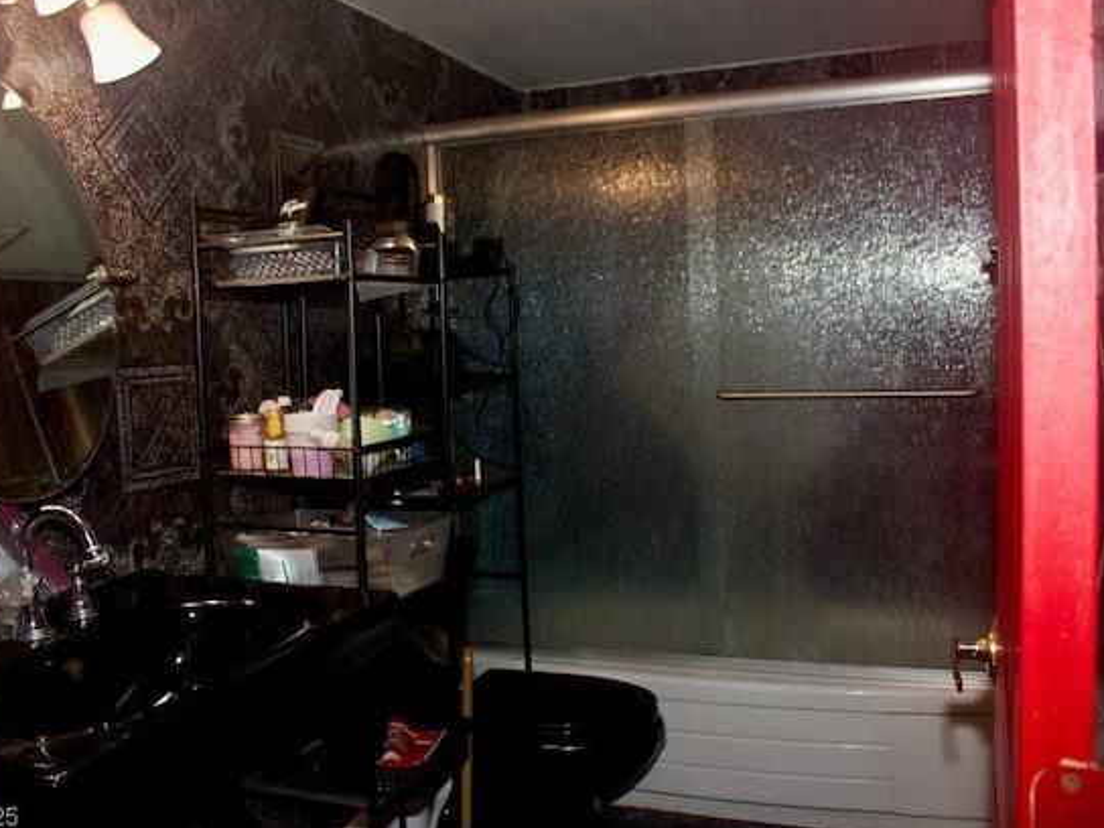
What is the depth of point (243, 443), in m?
1.779
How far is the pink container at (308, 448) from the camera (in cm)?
176.3
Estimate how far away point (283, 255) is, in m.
1.747
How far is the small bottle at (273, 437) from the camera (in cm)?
176.8
